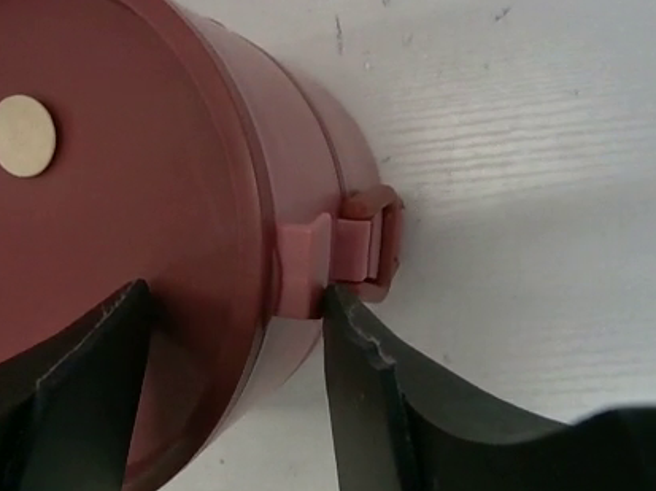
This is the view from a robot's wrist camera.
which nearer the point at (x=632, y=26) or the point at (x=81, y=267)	the point at (x=81, y=267)
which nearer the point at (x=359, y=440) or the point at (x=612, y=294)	the point at (x=359, y=440)
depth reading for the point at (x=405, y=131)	0.25 m
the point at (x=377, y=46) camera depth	0.25 m
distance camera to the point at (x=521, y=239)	0.25 m
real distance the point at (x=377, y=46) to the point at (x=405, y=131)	0.04 m
